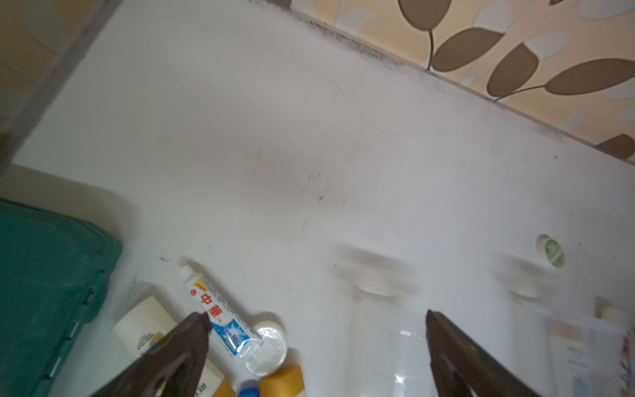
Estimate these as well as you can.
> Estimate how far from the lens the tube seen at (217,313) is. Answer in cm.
21.5cm
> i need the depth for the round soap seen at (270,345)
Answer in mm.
226mm
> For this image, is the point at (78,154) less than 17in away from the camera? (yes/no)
yes
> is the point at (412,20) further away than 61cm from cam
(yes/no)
no
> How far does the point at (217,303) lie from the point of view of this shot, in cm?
21.7cm
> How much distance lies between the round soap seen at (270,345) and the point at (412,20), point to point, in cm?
47.1cm
